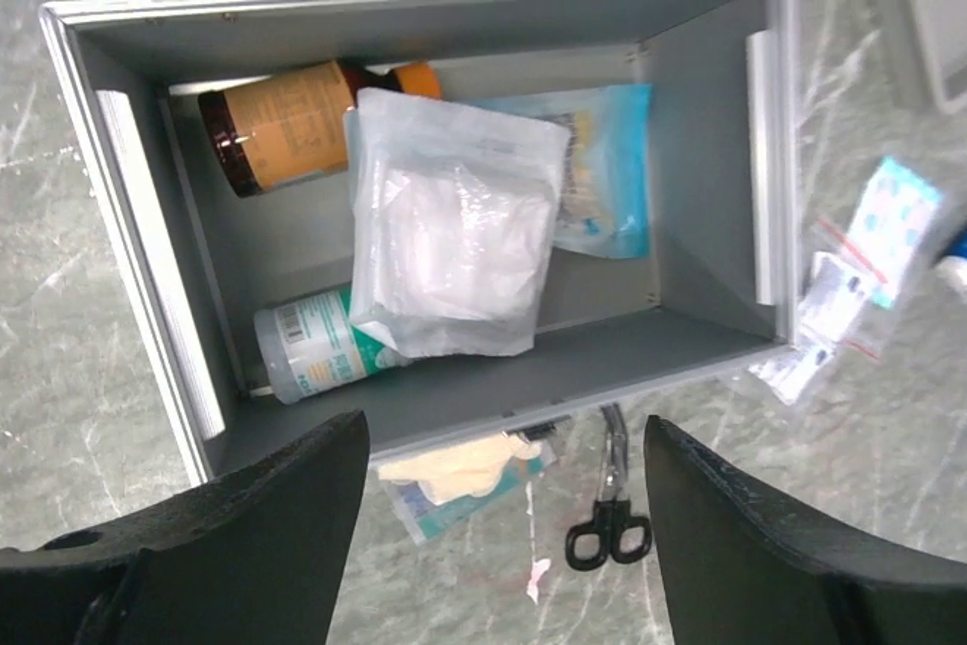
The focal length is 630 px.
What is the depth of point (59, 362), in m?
0.294
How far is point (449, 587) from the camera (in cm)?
38.9
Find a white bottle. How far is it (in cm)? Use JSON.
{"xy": [323, 355], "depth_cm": 28.5}
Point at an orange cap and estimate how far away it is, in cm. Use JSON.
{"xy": [416, 76], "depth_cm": 28.1}
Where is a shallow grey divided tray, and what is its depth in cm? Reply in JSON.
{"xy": [960, 43], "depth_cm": 41.9}
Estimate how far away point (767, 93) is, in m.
0.258
